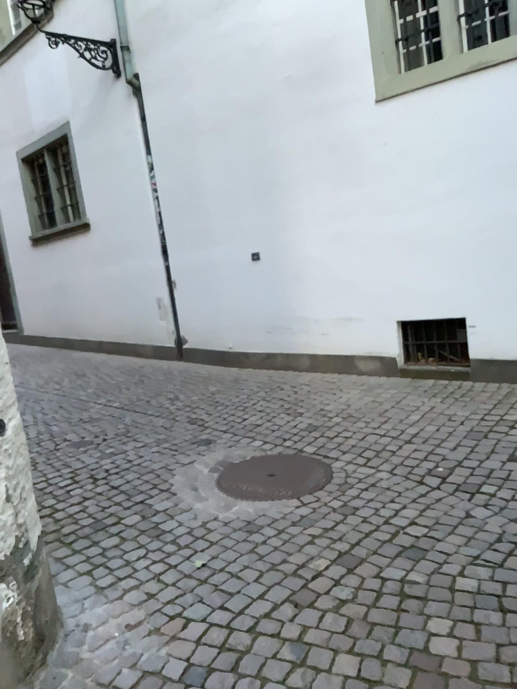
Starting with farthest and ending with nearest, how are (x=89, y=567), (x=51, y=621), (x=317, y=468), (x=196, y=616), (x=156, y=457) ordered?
(x=156, y=457), (x=317, y=468), (x=89, y=567), (x=196, y=616), (x=51, y=621)

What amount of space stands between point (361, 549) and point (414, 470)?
0.91 m

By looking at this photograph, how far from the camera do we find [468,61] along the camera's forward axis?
4.27 metres

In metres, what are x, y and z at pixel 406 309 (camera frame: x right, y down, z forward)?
(1.29, -0.24, 4.99)

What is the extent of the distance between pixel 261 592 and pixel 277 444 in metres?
1.79

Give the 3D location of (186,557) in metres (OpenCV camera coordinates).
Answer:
(-0.33, 1.02, 2.66)

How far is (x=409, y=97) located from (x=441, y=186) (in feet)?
2.50

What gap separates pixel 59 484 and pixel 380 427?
7.20 ft

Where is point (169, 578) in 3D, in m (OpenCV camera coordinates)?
(-0.38, 1.05, 2.50)

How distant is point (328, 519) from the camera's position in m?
2.91

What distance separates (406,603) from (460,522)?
69 cm

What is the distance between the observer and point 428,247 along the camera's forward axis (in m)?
4.74

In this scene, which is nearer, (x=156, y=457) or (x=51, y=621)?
(x=51, y=621)

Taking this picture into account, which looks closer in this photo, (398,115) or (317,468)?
(317,468)

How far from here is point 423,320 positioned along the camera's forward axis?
487 cm

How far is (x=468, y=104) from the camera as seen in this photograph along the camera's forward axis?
4328 mm

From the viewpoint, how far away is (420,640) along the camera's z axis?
77.2 inches

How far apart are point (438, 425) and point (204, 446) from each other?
5.41 ft

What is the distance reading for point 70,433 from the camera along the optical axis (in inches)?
186

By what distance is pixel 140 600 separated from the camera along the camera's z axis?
2361mm

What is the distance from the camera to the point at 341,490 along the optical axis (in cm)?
325

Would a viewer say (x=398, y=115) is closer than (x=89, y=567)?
No

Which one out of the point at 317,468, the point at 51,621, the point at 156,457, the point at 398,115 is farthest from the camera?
the point at 398,115
